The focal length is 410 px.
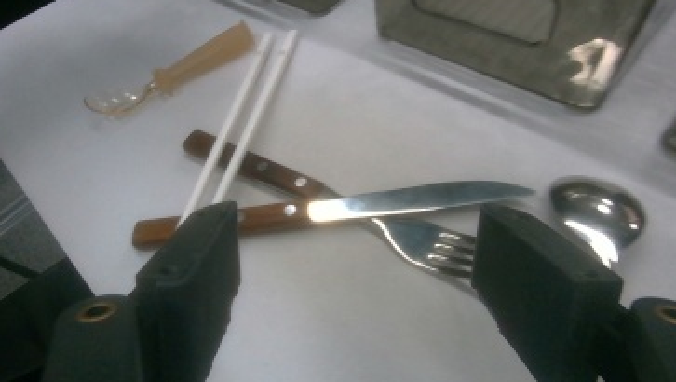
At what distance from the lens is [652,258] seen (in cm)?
17.7

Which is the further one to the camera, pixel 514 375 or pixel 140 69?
pixel 140 69

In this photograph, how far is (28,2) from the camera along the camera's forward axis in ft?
3.110

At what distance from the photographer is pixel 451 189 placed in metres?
0.201

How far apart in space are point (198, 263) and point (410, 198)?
144mm

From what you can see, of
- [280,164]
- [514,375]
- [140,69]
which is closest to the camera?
[514,375]

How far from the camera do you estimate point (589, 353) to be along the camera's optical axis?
7.1 cm

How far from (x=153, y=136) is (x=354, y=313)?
0.599 ft

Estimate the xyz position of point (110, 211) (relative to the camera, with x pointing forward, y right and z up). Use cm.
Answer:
(23.5, -13.6, -1.2)

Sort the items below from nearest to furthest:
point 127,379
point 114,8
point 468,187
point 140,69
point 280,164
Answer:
point 127,379 → point 468,187 → point 280,164 → point 140,69 → point 114,8

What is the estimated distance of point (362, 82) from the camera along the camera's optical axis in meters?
0.268

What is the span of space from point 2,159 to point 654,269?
393 millimetres

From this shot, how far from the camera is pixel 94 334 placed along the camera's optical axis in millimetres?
58

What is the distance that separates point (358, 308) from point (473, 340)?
50mm

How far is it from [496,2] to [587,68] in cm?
5.6

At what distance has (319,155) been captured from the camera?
0.778 feet

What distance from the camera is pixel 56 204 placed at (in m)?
0.246

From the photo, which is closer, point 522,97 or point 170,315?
point 170,315

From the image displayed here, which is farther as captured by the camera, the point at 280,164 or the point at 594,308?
the point at 280,164

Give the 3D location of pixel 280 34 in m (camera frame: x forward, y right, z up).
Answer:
(0.315, -0.045, 0.121)

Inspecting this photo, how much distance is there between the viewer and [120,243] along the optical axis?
22.1cm

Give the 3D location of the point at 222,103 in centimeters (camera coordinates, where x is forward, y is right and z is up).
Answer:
(27.8, -8.0, 6.0)

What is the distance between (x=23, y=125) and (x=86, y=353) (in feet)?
1.064
